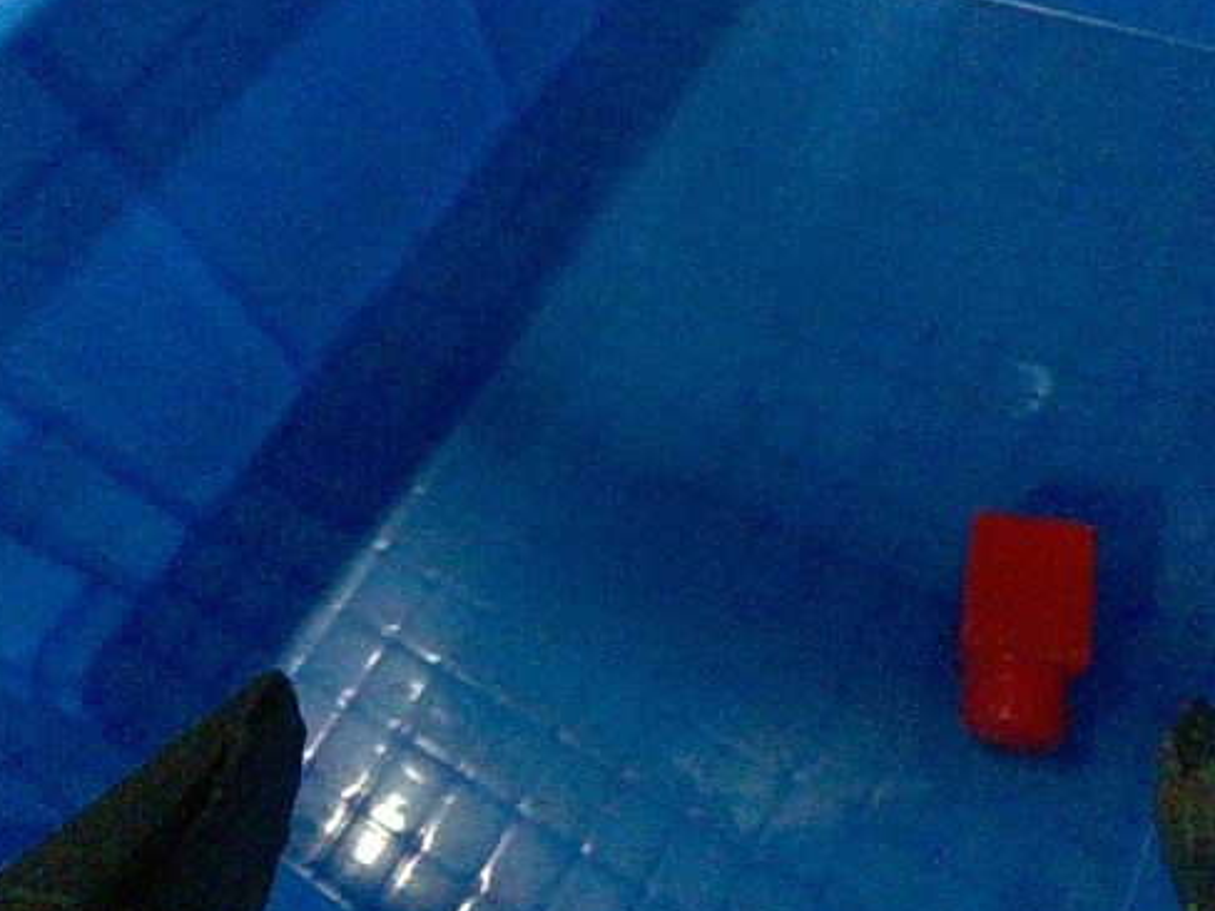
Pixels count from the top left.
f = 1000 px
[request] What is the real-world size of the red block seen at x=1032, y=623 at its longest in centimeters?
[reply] roughly 6.1 centimetres
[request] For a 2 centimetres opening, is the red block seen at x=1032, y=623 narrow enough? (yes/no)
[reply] no
